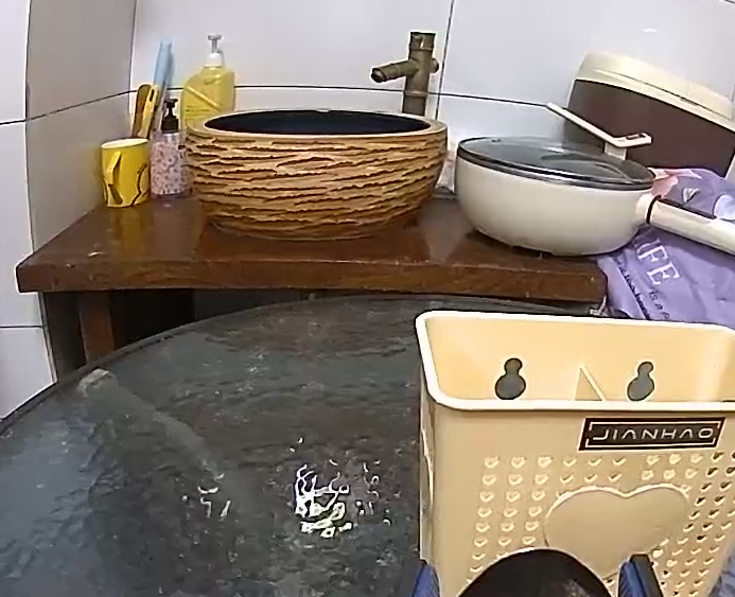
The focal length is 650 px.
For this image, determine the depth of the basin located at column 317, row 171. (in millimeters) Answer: 800 millimeters
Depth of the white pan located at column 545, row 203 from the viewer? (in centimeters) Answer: 79.8 centimeters
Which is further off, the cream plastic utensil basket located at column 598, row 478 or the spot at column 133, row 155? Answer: the spot at column 133, row 155
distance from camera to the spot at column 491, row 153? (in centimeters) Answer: 85.2 centimeters
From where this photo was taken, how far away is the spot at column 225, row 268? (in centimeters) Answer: 80.5 centimeters
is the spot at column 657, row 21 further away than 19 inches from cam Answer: yes
